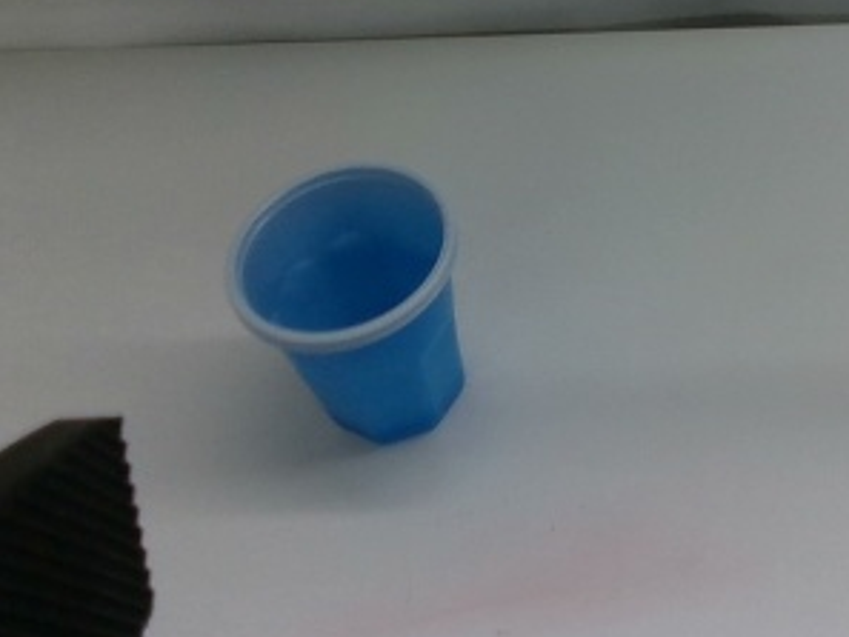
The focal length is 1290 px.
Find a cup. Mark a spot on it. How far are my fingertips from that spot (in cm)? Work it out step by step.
Where the fingertips would meet: at (694, 508), depth ≈ 11.9 cm
Cup: at (344, 252), depth ≈ 44.4 cm
Forward = object depth − fingertip depth = 44.4 − 11.9 = 32.5 cm
Right of the fingertips ≈ -10.0 cm
Down from the fingertips ≈ 0.0 cm
Total distance = √(forward² + right² + down²) = √(32.5² + (-10.0)² + 0.0²) = 34.0 cm
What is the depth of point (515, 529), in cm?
42.5
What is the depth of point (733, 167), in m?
0.529
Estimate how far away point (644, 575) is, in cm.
41.1
